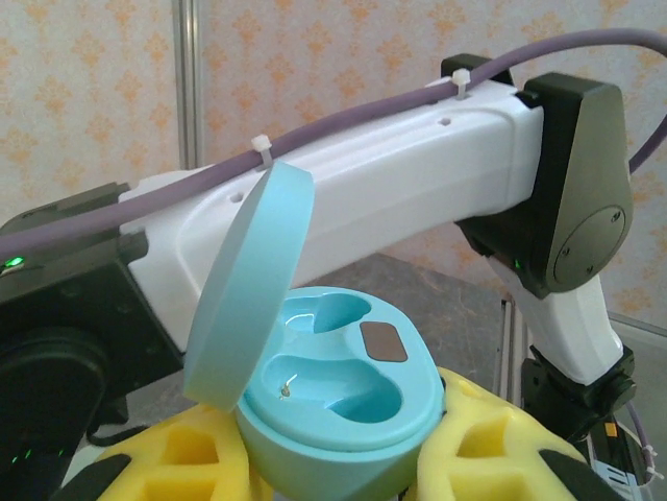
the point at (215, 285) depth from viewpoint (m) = 0.067
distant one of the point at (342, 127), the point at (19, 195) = point at (19, 195)
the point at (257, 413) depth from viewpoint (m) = 0.067
